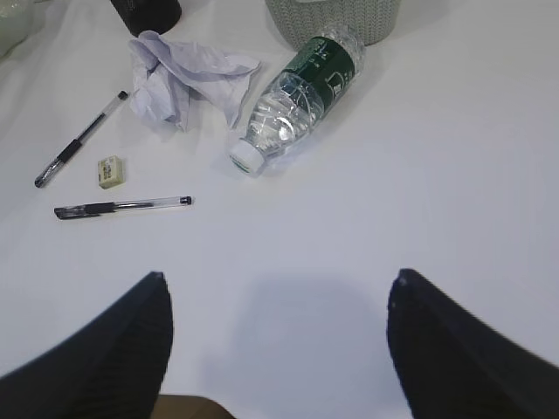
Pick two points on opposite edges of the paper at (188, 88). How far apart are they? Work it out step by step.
Real span ≈ 12.1 cm
Edges: (133, 74), (242, 102)
Span in pixels = √((242 - 133)² + (102 - 74)²) = 113 px
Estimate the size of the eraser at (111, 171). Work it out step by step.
Real span ≈ 3.6 cm
Edges: (111, 155), (111, 187)
Span in pixels = 187 - 155 = 32 px
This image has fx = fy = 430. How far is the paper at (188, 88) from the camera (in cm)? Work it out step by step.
Depth = focal length · real span / span in pixels = 430 · 12.1 / 113 = 46.0 cm
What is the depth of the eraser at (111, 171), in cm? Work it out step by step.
Depth = focal length · real span / span in pixels = 430 · 3.6 / 32 = 48.4 cm
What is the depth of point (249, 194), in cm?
41.8
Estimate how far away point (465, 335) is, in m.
0.083
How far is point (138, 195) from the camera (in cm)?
44.9
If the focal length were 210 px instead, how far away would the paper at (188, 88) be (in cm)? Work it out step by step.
Depth = focal length · real span / span in pixels = 210 · 12.1 / 113 = 22.5 cm
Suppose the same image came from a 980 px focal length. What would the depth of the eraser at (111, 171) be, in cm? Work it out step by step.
Depth = focal length · real span / span in pixels = 980 · 3.6 / 32 = 110.2 cm
